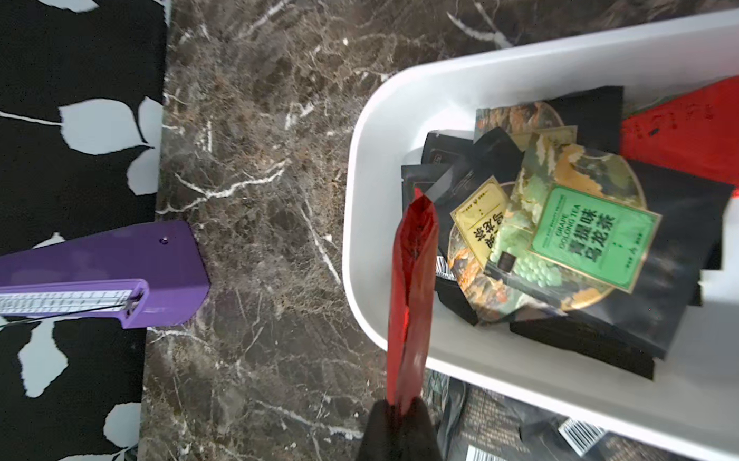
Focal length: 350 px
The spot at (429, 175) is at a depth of 24 cm.
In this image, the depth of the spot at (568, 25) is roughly 21 cm.
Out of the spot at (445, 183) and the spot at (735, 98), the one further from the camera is the spot at (445, 183).
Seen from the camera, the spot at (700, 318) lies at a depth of 18 cm.
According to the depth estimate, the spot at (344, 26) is 32 cm from the camera.
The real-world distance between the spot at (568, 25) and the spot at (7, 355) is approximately 68 cm.
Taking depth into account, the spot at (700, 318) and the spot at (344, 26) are 33 cm apart.
